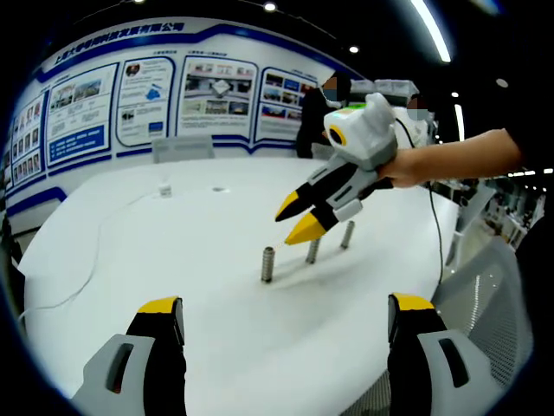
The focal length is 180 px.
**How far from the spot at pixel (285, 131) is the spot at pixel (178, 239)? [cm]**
244.3 centimetres

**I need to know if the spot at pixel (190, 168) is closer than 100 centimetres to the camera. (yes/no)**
Yes

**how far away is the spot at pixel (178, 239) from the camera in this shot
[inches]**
11.9 inches

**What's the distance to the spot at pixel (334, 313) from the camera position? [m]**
0.207 metres

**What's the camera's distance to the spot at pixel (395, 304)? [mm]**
80 millimetres

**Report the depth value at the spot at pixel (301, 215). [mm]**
463 millimetres

